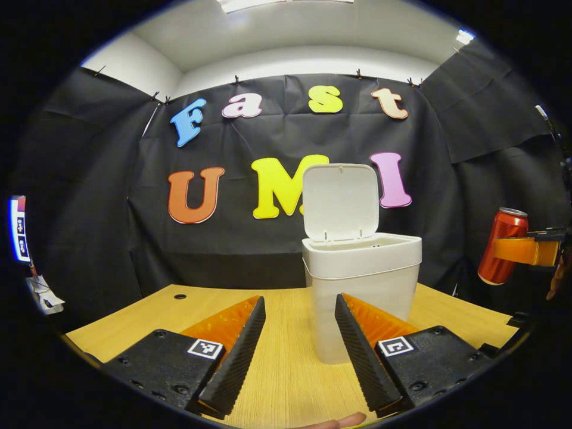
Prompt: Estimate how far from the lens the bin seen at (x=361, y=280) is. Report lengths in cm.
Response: about 21.5 cm

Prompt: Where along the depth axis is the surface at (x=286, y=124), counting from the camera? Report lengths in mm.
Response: about 817 mm

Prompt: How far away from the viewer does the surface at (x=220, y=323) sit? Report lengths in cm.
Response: about 9.6 cm

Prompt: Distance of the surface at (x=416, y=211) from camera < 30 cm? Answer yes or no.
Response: no

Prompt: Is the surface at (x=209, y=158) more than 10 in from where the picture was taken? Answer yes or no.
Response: yes

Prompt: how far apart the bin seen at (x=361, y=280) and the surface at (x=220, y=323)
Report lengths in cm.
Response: about 18.4 cm

